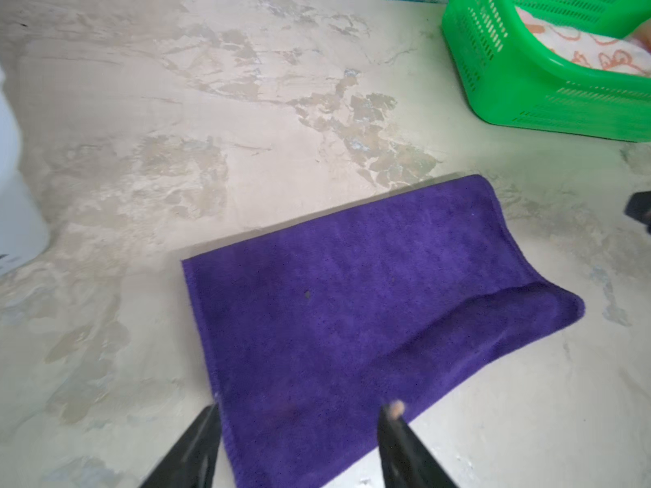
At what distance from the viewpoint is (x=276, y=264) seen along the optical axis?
212 millimetres

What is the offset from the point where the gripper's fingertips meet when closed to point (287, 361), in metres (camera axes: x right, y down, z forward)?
(-0.017, 0.028, 0.095)

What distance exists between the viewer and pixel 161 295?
19.3cm

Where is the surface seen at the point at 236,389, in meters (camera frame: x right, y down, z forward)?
(-0.058, 0.087, 0.174)

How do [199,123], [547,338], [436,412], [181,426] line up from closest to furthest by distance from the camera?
1. [181,426]
2. [436,412]
3. [199,123]
4. [547,338]

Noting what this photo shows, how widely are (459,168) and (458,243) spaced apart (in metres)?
0.099

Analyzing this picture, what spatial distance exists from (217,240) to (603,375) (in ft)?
1.189

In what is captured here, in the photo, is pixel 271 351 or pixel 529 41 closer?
pixel 271 351

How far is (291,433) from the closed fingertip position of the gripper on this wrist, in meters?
0.100

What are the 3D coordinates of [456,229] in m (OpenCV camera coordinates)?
(0.123, -0.013, 0.274)

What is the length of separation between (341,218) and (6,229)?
219mm

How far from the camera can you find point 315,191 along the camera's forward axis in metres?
0.260

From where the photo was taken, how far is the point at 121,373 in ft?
0.561

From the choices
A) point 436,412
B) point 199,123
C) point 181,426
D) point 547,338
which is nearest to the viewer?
point 181,426

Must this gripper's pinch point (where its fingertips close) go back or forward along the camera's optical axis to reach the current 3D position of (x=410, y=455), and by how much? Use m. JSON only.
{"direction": "back", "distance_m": 0.025}

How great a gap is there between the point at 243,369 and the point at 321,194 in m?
0.155

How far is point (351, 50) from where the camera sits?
346mm

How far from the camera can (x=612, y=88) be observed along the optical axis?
0.279m

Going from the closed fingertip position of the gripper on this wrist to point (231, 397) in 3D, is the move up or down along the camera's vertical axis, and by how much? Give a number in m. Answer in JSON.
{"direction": "down", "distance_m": 0.043}

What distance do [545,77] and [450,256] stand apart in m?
0.194

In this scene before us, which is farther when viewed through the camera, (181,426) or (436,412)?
(436,412)

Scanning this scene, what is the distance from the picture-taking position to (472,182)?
0.956 ft

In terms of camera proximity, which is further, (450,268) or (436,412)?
(450,268)

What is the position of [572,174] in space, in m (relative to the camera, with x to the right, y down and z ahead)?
(0.306, -0.082, 0.371)

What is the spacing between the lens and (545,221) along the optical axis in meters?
0.329

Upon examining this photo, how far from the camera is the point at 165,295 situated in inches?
7.63

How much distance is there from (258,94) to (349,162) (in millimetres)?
118
